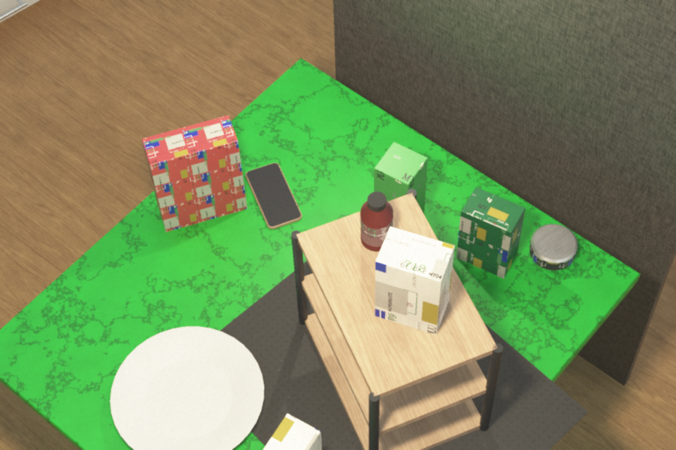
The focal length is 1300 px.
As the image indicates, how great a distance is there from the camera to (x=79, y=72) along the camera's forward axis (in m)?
3.493

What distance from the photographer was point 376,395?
1.933 meters

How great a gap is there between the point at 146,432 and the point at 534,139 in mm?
934

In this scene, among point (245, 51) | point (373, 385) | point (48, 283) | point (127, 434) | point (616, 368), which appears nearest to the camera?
point (373, 385)

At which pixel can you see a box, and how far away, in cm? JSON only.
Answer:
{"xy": [196, 173], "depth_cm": 232.8}

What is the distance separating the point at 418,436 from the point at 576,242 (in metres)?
0.480

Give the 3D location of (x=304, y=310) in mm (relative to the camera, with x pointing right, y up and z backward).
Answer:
(-59, -151, -2285)

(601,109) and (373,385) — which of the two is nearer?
(373,385)

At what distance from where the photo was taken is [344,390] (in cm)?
223.9

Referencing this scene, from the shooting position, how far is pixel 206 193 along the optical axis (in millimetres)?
2388

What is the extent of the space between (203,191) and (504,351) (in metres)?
0.617

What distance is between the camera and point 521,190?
2.681 meters

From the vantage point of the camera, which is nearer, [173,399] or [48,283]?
[173,399]

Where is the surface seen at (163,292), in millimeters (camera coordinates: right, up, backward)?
(-319, -123, -2373)

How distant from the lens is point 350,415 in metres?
2.213

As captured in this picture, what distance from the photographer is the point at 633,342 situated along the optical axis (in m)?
2.791

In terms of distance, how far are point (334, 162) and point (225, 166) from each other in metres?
0.271

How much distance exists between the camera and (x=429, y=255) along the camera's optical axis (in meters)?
1.877
